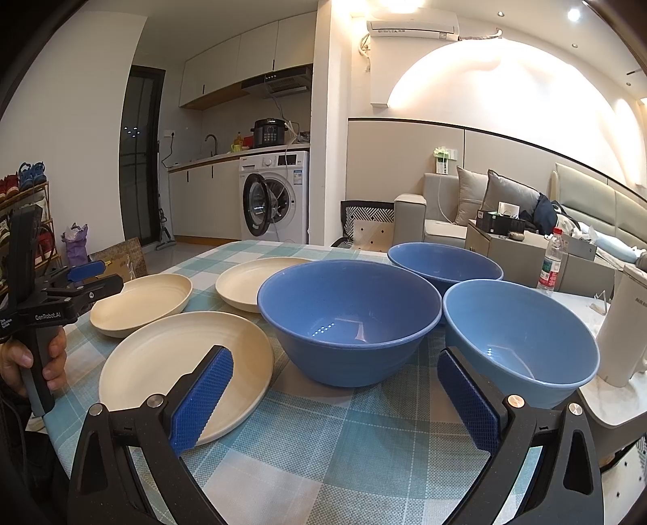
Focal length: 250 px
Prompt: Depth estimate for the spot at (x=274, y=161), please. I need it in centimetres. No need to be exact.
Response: 168 cm.

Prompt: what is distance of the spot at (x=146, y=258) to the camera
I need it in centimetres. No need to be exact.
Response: 198 cm.

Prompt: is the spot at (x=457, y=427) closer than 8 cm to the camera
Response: No.

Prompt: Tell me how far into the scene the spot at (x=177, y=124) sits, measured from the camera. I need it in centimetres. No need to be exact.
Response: 203 cm.

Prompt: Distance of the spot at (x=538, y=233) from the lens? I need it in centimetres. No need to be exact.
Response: 113 cm.

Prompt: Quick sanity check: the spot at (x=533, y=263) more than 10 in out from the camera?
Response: Yes.

